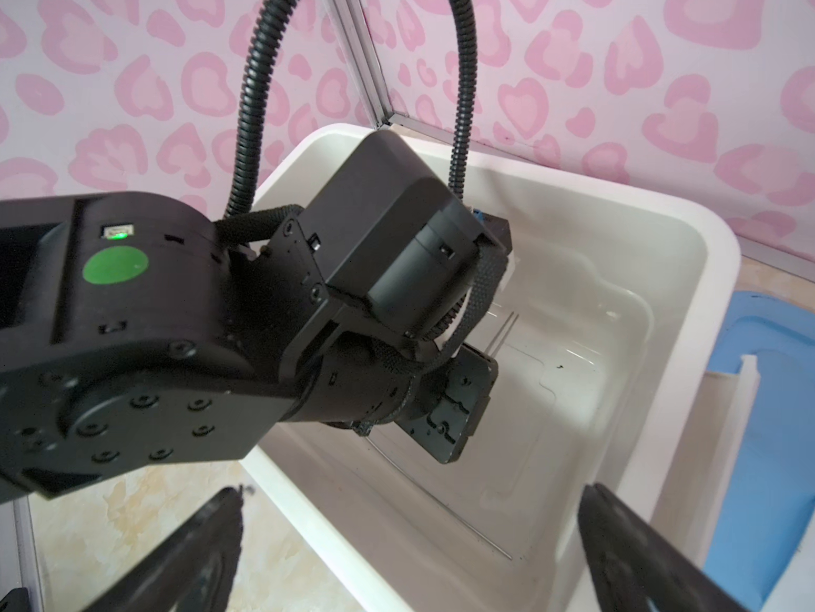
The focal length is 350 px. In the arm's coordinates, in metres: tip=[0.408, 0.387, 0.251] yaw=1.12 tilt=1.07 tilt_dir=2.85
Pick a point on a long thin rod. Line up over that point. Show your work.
Long thin rod: pixel (452, 512)
Where the gripper would land: (490, 533)
Gap right in the image ≈ -0.030 m
Gap up in the image ≈ 0.014 m
Image right, in the arm's axes = (cos(yaw), sin(yaw)) = (cos(1.12), sin(1.12)) = (0.436, 0.900)
Image up, in the arm's axes = (-sin(yaw), cos(yaw)) = (-0.900, 0.436)
Move = gap right × image right + gap up × image up = -0.030 × (0.436, 0.900) + 0.014 × (-0.900, 0.436) = (-0.026, -0.021) m
Goal = tip + move = (0.408, 0.387) + (-0.026, -0.021) = (0.382, 0.366) m
Length of the move = √((-0.026)² + (-0.021)²) = 0.033 m
Lined up to begin with (within 0.02 m)? 0.033 ≥ 0.02, so no
